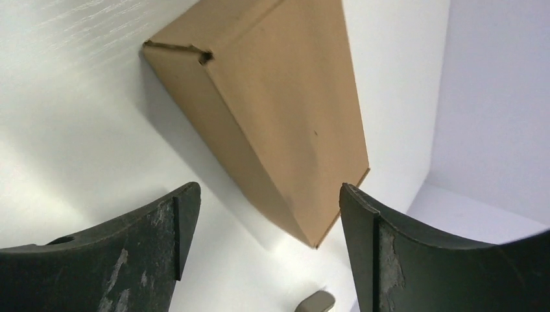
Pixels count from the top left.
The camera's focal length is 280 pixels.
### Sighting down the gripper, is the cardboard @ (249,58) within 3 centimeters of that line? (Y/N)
N

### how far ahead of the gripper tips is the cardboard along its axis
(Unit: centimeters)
2.2 centimeters

